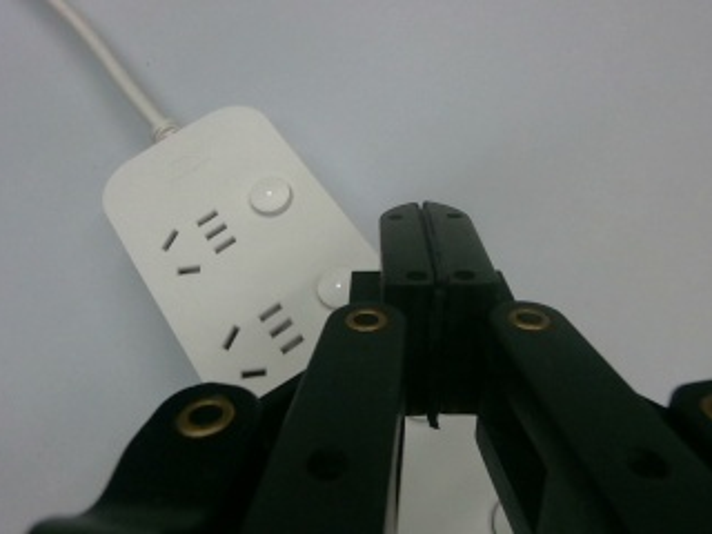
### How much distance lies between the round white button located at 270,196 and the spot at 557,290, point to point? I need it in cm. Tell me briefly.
Estimated: 11.3cm.

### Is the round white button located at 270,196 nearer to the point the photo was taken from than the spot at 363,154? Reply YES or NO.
YES

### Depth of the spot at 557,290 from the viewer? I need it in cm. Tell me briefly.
Around 18.1cm.

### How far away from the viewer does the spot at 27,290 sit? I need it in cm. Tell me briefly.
20.6cm, roughly.

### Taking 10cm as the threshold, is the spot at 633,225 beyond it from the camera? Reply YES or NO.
YES

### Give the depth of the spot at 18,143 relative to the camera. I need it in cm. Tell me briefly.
Maybe 23.6cm.

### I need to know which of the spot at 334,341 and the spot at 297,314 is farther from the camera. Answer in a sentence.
The more distant is the spot at 297,314.

